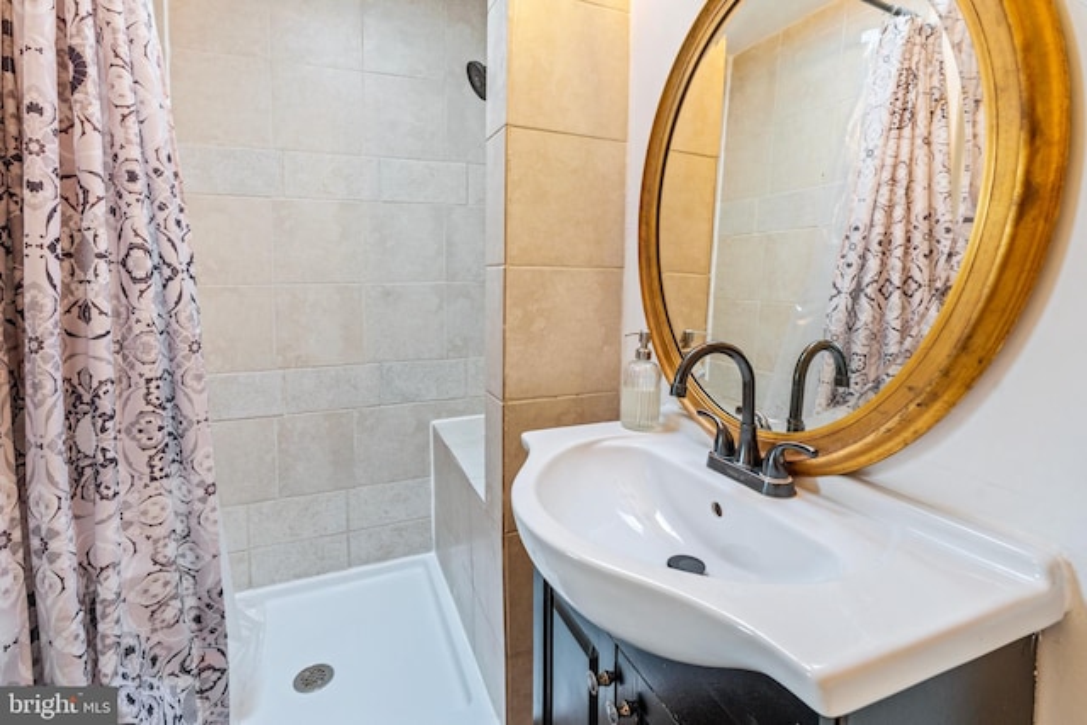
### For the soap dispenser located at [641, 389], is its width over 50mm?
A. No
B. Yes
B.

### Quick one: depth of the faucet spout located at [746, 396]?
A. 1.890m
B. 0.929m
B.

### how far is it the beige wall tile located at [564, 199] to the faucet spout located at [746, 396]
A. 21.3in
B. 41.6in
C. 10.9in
A.

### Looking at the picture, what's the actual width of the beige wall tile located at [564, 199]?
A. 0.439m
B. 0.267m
B.

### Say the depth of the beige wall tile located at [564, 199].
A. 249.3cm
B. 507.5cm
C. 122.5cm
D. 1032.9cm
C.

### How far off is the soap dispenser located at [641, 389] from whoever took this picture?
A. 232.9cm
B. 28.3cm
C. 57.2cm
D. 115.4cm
D.

